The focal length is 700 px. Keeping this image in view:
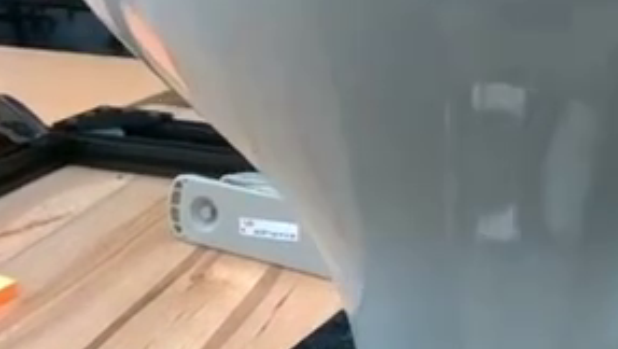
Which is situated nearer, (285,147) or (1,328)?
(285,147)

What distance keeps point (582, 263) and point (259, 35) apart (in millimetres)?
37

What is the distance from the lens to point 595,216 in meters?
0.06

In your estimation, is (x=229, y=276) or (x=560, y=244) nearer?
(x=560, y=244)

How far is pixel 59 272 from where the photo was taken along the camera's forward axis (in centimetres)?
35.6

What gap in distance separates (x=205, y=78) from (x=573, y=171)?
0.115 ft

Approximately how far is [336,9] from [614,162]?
0.03m

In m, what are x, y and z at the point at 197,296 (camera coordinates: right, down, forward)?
(-0.051, 0.057, 0.332)

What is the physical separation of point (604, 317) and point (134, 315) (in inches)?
10.70

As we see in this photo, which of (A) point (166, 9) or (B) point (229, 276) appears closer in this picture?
(A) point (166, 9)

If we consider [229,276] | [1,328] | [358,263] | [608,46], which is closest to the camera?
[608,46]

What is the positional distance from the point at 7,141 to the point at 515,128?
50.4 cm

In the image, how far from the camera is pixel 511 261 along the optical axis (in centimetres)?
6.5

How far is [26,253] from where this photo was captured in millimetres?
375

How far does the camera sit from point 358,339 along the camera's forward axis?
0.08 meters

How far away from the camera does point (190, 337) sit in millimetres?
298

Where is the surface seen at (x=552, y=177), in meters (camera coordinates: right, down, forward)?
(0.021, 0.000, 0.059)

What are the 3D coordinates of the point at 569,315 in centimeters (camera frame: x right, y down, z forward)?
(2.7, 1.4, 6.8)

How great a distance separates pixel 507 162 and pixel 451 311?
1.9 centimetres

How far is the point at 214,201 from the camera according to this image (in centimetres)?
37.8

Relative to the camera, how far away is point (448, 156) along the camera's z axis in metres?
0.06

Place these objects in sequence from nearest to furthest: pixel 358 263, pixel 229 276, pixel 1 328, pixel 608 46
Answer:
pixel 608 46 < pixel 358 263 < pixel 1 328 < pixel 229 276

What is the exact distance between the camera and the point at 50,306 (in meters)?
0.32
